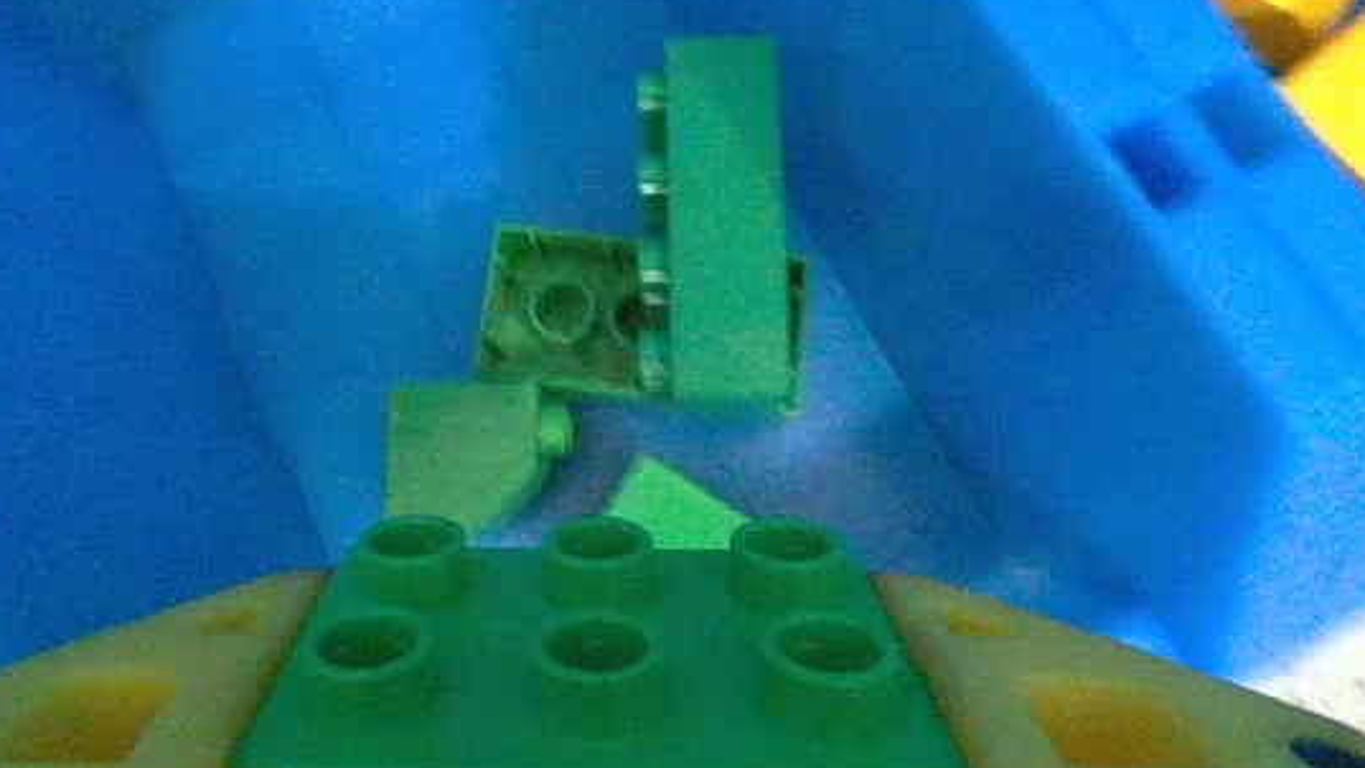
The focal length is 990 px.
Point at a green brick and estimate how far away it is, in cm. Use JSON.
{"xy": [596, 703], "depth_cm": 6.5}
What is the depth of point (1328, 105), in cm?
18.3
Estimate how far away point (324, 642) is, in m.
0.074
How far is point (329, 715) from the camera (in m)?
0.065
